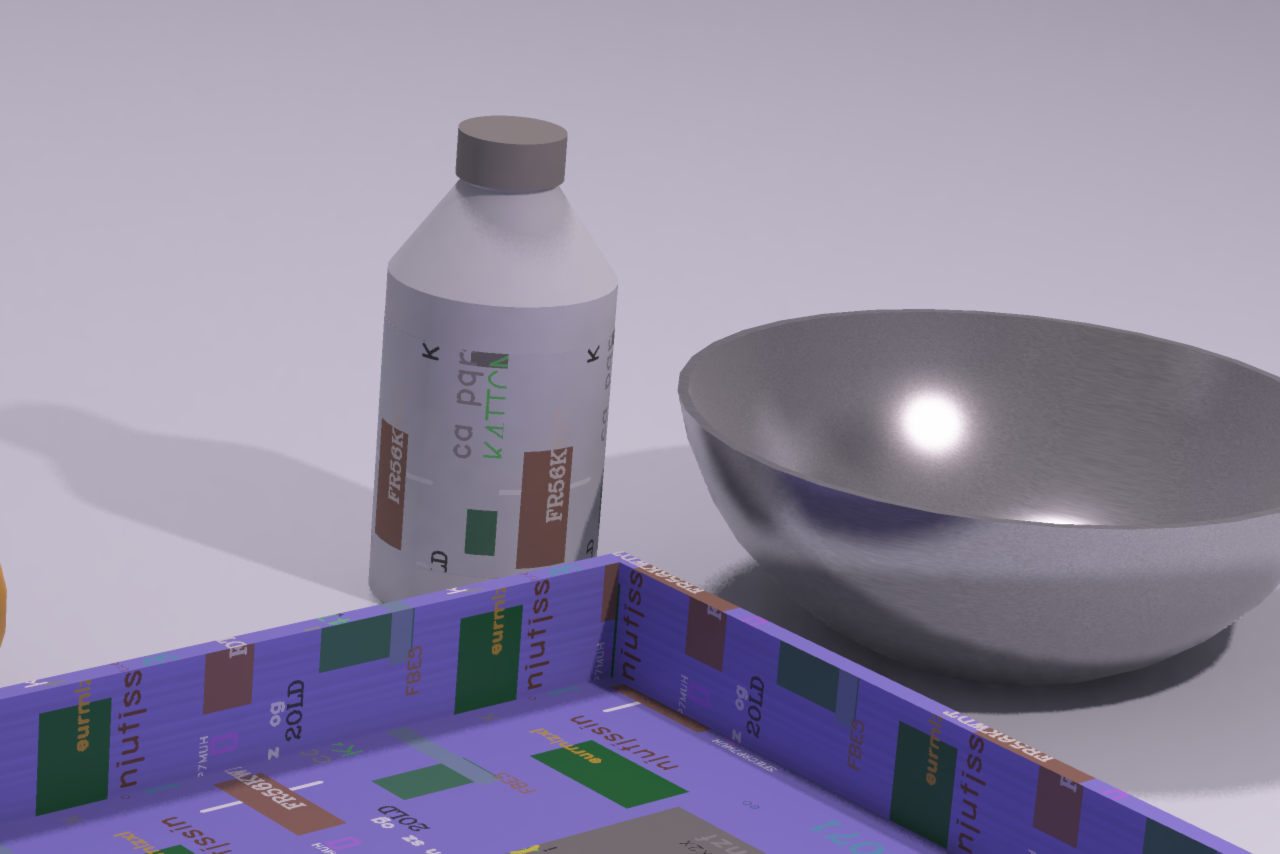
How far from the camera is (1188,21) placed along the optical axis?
2003mm

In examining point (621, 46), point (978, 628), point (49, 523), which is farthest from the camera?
point (621, 46)

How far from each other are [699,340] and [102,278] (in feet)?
0.670

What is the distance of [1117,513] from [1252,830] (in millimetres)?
186

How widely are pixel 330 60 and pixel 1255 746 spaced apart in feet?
2.420

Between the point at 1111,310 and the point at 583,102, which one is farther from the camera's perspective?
the point at 583,102

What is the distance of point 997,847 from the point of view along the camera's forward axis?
1074 mm

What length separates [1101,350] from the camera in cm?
130.6

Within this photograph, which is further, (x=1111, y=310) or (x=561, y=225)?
(x=1111, y=310)

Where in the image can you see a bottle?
(493,374)

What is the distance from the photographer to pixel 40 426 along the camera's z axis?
1.347 meters

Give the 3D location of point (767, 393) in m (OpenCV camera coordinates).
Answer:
(0.037, -0.010, 1.279)

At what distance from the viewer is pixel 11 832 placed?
1055 millimetres

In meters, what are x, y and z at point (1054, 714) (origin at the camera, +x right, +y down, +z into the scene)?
(0.112, 0.077, 1.187)

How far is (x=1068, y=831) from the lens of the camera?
105.4cm

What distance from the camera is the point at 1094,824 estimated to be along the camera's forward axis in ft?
3.435

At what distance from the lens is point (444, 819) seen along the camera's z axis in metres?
1.082

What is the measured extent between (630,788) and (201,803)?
109mm
